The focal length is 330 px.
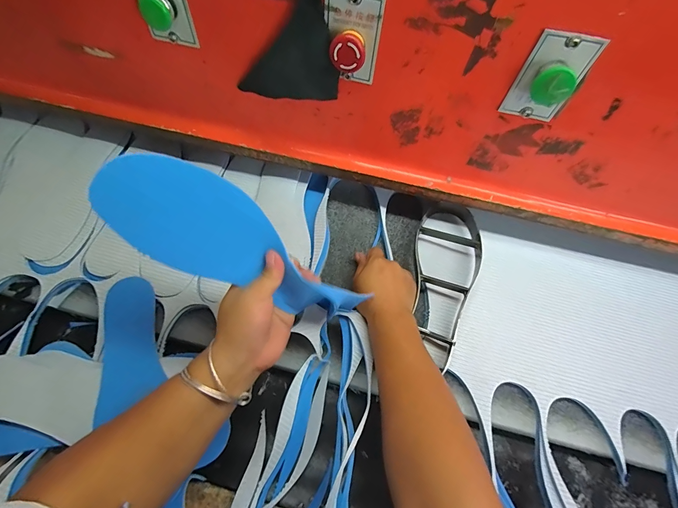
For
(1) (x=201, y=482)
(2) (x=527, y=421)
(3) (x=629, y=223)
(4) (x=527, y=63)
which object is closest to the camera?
(4) (x=527, y=63)

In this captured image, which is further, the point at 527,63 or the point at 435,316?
the point at 435,316

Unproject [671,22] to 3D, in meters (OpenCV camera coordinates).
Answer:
(0.289, -0.201, 0.284)

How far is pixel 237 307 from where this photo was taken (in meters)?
0.311

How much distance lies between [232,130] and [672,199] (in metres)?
0.616

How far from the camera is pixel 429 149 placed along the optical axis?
0.452 m

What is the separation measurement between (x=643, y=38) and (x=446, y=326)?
363mm

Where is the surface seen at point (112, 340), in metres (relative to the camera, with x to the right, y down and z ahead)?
(-0.295, 0.113, 0.427)

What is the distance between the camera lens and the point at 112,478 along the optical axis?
263mm

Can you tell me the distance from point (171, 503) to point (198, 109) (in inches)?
19.21

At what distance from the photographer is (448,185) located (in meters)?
0.485

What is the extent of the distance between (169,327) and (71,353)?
5.45 inches

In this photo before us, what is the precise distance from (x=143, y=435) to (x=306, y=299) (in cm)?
18.9

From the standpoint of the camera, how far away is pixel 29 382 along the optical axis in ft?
1.372

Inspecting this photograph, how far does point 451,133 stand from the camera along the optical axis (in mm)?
424

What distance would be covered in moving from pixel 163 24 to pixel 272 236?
0.888 ft

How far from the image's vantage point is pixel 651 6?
276 millimetres

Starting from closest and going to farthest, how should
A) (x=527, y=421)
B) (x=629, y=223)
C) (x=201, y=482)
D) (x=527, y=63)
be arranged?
(x=527, y=63)
(x=201, y=482)
(x=527, y=421)
(x=629, y=223)

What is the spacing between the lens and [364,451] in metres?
0.415

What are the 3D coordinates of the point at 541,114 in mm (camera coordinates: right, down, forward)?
(231, -160, 373)

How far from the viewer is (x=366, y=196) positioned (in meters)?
0.568

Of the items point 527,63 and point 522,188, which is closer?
point 527,63
